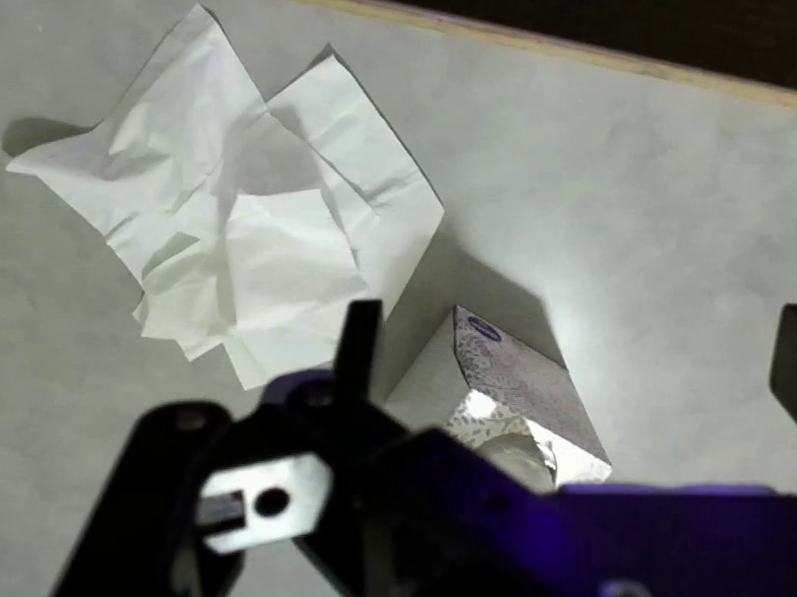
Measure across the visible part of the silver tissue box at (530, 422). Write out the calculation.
Real size ≈ 16.3 cm
Endpoints: (418, 356), (610, 469)
Size in the image = √((610 - 418)² + (469 - 356)²) = 223 px
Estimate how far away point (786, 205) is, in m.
0.549
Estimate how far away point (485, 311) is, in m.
0.568
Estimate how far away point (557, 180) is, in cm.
53.7
